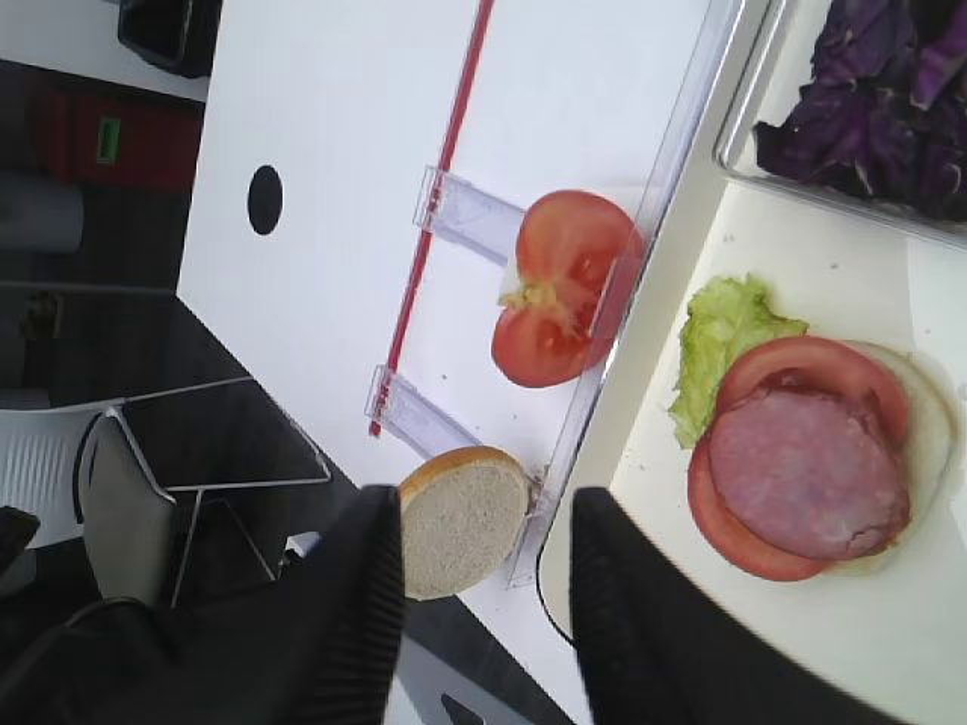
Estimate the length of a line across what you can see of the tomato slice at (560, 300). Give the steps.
True span ≈ 9.2 cm
Endpoints: (530, 385), (599, 196)
Apparent span = sqrt((599 - 530)^2 + (385 - 196)^2) = 201 px
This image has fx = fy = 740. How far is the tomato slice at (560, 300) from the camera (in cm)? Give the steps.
Depth = focal length * true span / apparent span = 740 * 9.2 / 201 = 33.9 cm
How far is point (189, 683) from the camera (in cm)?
6.6
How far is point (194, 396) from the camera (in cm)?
199.7
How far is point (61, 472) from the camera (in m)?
1.78
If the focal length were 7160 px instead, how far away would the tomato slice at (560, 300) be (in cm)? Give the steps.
Depth = focal length * true span / apparent span = 7160 * 9.2 / 201 = 327.7 cm
